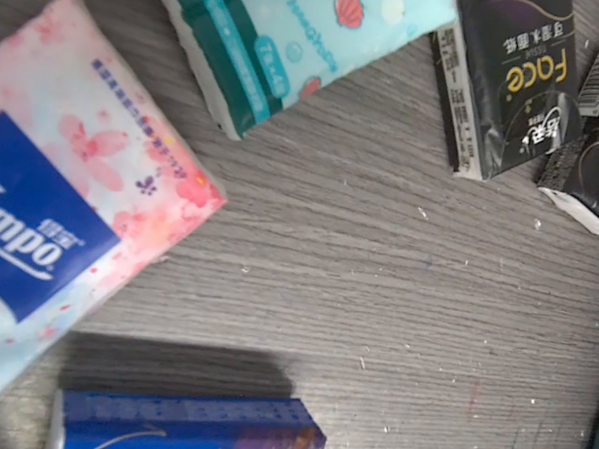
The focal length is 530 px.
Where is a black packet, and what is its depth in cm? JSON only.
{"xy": [508, 66], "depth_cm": 17.0}
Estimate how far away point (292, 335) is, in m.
0.18
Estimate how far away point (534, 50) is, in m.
0.17
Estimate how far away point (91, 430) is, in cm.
13.2
